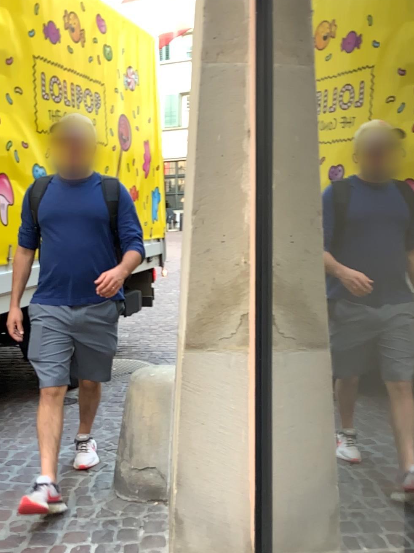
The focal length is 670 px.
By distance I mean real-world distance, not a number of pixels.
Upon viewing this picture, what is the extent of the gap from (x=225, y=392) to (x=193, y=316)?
263mm

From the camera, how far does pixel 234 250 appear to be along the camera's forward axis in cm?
211

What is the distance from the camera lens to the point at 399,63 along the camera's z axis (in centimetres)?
208

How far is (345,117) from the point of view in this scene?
2061mm

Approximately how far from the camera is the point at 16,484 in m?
3.00

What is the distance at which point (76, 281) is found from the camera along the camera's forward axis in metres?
2.89

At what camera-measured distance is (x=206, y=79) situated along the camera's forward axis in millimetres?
2134

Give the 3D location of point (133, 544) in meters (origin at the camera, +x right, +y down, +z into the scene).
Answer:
(-0.27, 0.99, 2.45)

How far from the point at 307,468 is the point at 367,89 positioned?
1.21 m

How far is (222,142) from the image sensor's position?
212 cm

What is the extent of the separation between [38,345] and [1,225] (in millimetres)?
1029

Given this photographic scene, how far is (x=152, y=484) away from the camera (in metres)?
2.78

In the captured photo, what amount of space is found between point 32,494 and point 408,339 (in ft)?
5.52

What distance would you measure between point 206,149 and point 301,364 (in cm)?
75

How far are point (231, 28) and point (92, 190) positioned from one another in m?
1.05

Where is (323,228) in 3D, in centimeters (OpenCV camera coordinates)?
(36, -15, 207)

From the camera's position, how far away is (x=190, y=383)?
212cm

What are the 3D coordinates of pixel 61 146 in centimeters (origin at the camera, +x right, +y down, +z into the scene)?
(-64, -57, 297)
